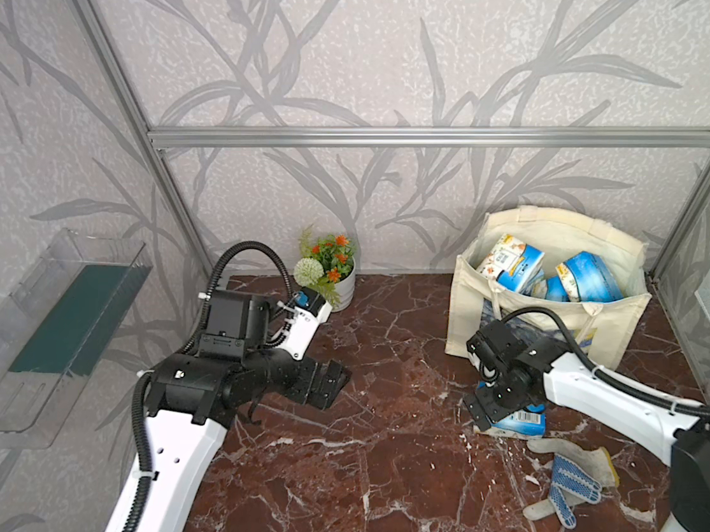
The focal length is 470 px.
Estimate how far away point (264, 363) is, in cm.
57.7
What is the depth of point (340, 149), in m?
1.01
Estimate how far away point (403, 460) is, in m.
0.91
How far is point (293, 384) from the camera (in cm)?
62.2
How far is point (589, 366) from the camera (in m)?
0.58
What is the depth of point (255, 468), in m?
0.91
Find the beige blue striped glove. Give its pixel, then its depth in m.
(584, 474), 0.871 m
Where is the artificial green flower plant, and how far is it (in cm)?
(323, 264), 105.5 cm
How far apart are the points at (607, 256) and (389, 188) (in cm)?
49.8
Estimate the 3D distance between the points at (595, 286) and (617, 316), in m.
0.08
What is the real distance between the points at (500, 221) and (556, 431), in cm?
44.3
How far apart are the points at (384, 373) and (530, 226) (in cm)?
44.6
